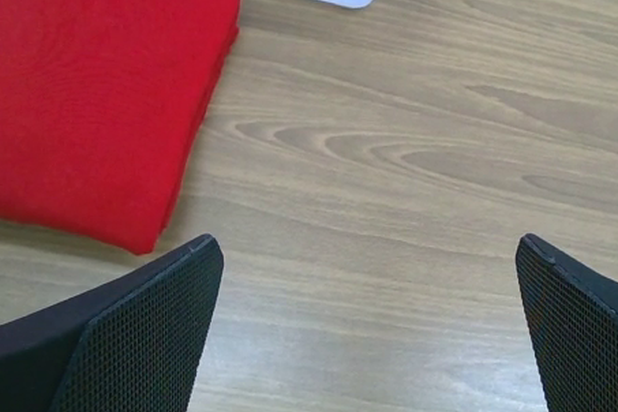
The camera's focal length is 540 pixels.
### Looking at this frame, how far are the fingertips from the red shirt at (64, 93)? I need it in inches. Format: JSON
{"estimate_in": 9.9}

